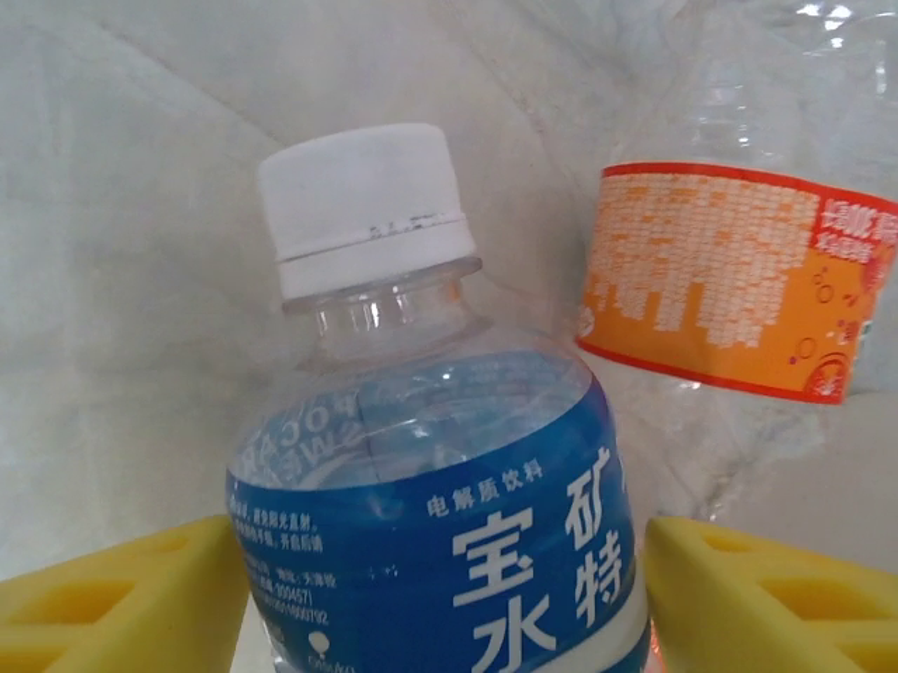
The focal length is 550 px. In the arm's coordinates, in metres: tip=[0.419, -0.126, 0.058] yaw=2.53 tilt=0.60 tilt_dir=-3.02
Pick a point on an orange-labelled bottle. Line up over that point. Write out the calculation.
Orange-labelled bottle: at (730, 281)
Where the gripper would land: (445, 546)
Gap right in the image: about 0.055 m
Gap up in the image: about 0.045 m
Image right, in the arm's axes = (cos(yaw), sin(yaw)) = (cos(2.53), sin(2.53)) = (-0.819, 0.574)
Image up, in the arm's axes = (-sin(yaw), cos(yaw)) = (-0.574, -0.819)
Move = gap right * image right + gap up * image up = 0.055 * (-0.819, 0.574) + 0.045 * (-0.574, -0.819) = (-0.071, -0.005) m
Target = tip + move = (0.419, -0.126) + (-0.071, -0.005) = (0.348, -0.131) m
Distance to move = sqrt((-0.071)^2 + (-0.005)^2) = 0.071 m
Already lined up (within 0.02 m)? 0.071 >= 0.02, so no
